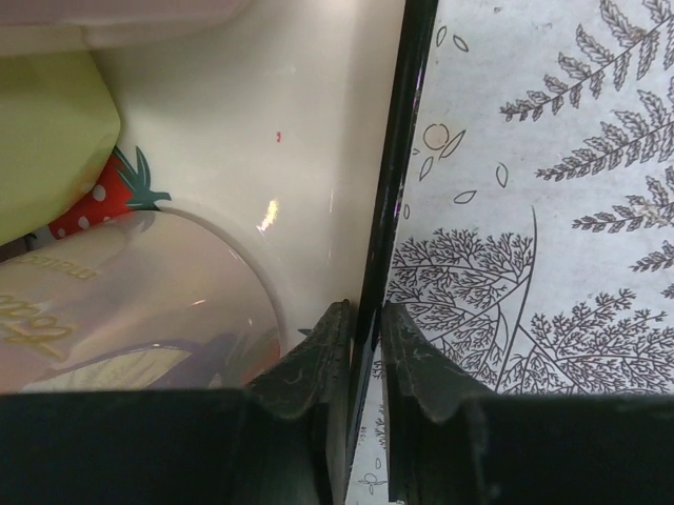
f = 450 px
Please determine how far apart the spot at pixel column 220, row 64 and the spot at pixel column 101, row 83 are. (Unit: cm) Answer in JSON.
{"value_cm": 4.2}

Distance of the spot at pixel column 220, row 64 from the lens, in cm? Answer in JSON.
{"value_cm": 13.8}

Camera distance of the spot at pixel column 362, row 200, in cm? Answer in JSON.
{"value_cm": 14.0}

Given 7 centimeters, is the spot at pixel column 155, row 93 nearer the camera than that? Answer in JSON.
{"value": false}

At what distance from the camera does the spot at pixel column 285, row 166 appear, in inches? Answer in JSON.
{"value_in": 5.7}

